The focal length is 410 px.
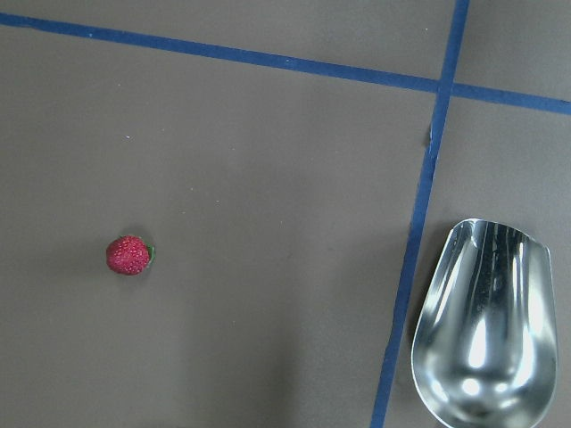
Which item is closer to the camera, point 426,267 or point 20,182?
point 426,267

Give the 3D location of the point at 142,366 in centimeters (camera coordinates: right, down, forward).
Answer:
(-11.8, 12.7, 33.8)

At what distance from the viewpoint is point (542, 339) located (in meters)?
0.290

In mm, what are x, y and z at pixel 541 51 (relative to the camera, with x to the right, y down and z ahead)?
(191, -121, 309)

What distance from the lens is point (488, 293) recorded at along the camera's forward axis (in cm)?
29.8

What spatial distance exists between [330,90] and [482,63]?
11.6 cm

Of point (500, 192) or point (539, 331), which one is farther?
point (500, 192)

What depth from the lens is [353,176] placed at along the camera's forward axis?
32.2 cm

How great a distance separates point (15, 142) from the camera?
1.129 ft

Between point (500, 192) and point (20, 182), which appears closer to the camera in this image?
point (500, 192)

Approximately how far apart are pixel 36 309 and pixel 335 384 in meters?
0.255

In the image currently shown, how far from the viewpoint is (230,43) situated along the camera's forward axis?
32.8 centimetres

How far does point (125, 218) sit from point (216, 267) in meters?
0.085

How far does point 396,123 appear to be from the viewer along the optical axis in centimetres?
31.8

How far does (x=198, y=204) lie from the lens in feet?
1.091

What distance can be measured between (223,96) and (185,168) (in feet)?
0.215

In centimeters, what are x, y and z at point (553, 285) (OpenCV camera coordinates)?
(20.2, 5.6, 31.2)

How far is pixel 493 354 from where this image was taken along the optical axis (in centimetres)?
29.4

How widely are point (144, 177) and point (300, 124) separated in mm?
133

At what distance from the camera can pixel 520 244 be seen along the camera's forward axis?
299mm

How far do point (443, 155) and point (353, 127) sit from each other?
72 millimetres
